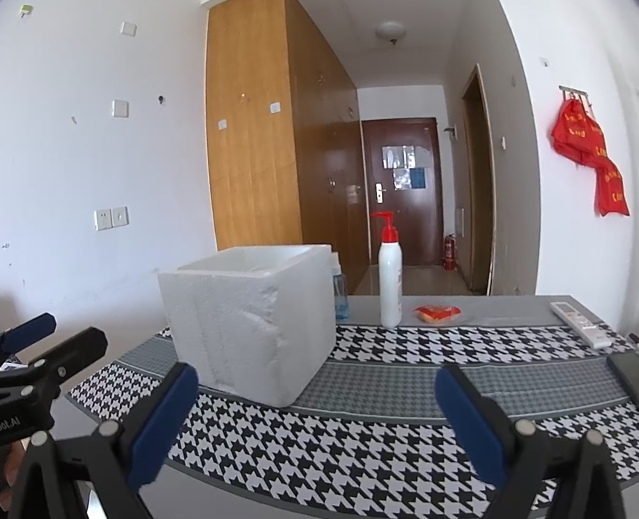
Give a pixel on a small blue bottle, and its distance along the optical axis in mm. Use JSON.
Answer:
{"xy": [342, 292], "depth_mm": 546}

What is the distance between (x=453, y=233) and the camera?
366.9 centimetres

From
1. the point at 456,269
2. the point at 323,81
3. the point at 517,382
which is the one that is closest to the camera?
the point at 517,382

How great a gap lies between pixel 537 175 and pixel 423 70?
2636 millimetres

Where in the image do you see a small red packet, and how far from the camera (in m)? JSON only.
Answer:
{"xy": [436, 314], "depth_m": 0.480}

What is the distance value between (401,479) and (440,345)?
0.849ft

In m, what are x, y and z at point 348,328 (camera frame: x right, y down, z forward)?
(0.053, 0.122, 0.510)

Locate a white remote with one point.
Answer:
(581, 326)

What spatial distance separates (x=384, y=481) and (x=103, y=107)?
1.53 m

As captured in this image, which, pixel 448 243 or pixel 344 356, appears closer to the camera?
pixel 344 356

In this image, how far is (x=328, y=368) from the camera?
1.269 ft

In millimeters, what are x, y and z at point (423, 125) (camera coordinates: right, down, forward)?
(1402, -1839, 3472)

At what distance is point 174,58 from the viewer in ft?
4.12

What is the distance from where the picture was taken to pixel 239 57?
146.1 centimetres

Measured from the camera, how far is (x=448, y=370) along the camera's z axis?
0.09 meters

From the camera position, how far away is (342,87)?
2723 millimetres

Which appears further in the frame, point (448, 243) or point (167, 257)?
point (448, 243)

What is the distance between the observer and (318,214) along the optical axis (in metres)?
1.89

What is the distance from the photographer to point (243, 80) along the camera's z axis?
1492 millimetres

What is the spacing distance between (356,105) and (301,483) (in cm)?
400.2
